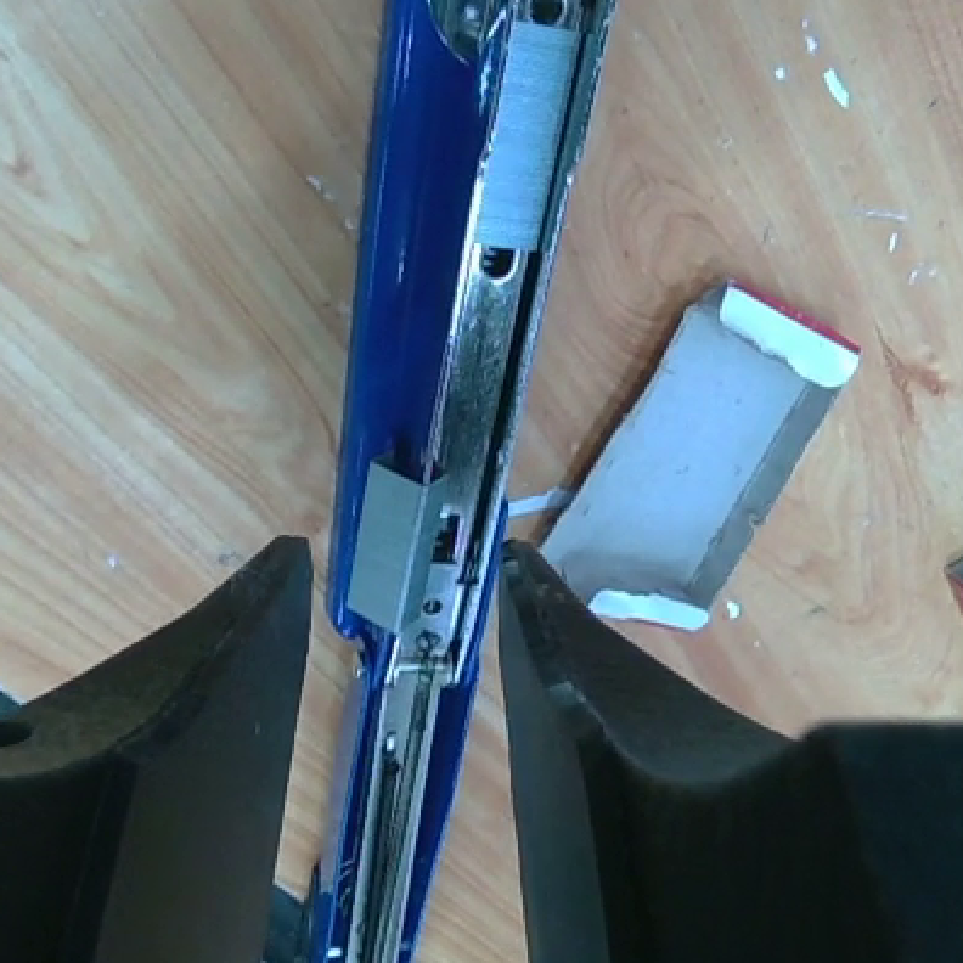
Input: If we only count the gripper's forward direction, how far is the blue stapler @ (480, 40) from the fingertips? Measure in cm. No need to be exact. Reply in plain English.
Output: The forward offset of the blue stapler @ (480, 40) from the gripper's fingertips along the tool axis is 7 cm.
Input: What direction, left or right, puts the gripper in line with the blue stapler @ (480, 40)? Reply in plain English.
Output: Compared with the jaws, the blue stapler @ (480, 40) is off to the right.
